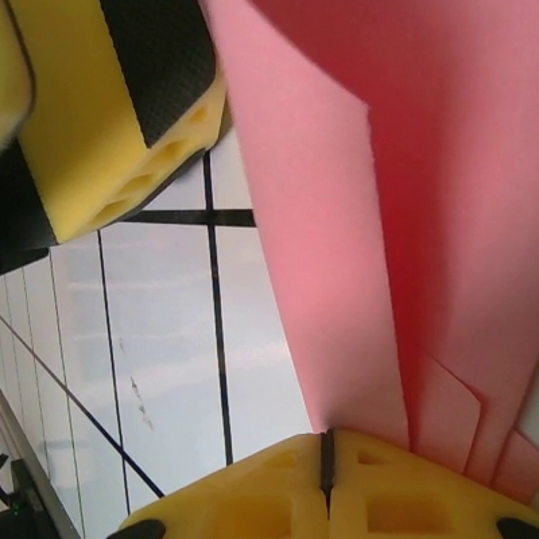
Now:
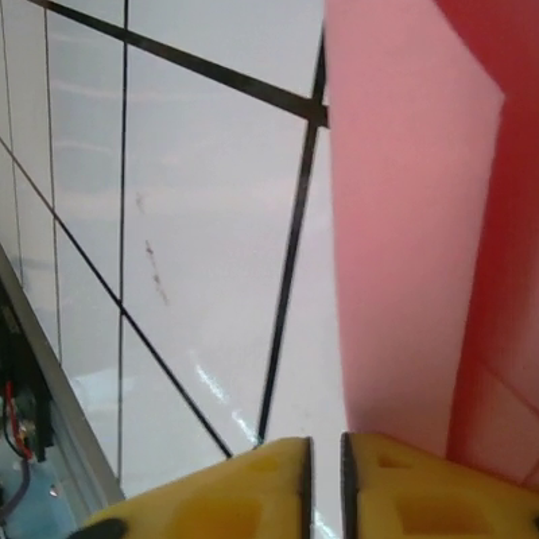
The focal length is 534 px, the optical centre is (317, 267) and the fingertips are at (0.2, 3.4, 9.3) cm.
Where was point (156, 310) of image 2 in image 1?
[145, 438]
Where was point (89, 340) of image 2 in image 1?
[103, 503]
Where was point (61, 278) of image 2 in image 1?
[77, 452]
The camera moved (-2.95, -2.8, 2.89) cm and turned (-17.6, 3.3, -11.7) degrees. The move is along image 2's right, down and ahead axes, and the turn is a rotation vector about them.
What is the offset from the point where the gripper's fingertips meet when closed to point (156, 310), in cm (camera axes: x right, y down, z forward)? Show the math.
In image 1: (145, 438)
Lens distortion: small
Without the rotation = (145, 438) rotated by (17.6, -3.3, 11.7) degrees = (104, 231)
Shift in y = 231 - 310 = -79 px
Pixels from centre = 231 - 267 = -36 px
Depth = (focal length * move down - pixels from centre * move ahead) / shift = (534 * (-2.8) - (-36) * 2.89) / (-79) = (-1495.2 - (-104.04)) / (-79) = -1391.16 / (-79) = 17.6 cm
Right of the camera = (x - centre x) * depth / focal length = (156 - 317) * 17.6 / 534 = -5.3 cm
Down from the camera = (y - centre y) * depth / focal length = (310 - 267) * 17.6 / 534 = 1.4 cm
Offset = (right, down, depth) - fingertips = (-5.3, 1.4, 17.6) - (0.2, 3.4, 9.3) = (-5.5, -2.0, 8.3) cm
Between the fingers? no
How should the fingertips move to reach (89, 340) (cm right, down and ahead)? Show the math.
In image 1: (103, 503)
Lens distortion: small
Without the rotation = (103, 503) rotated by (17.6, -3.3, 11.7) degrees = (57, 282)
Shift in y = 282 - 340 = -58 px
Pixels from centre = 282 - 267 = 15 px
Depth = (focal length * move down - pixels from centre * move ahead) / shift = (534 * (-2.8) - 15 * 2.89) / (-58) = (-1495.2 - 43.35) / (-58) = -1538.55 / (-58) = 26.5 cm
Right of the camera = (x - centre x) * depth / focal length = (89 - 317) * 26.5 / 534 = -11.3 cm
Down from the camera = (y - centre y) * depth / focal length = (340 - 267) * 26.5 / 534 = 3.6 cm
Offset = (right, down, depth) - fingertips = (-11.3, 3.6, 26.5) - (0.2, 3.4, 9.3) = (-11.5, 0.2, 17.2) cm
Between the fingers? no
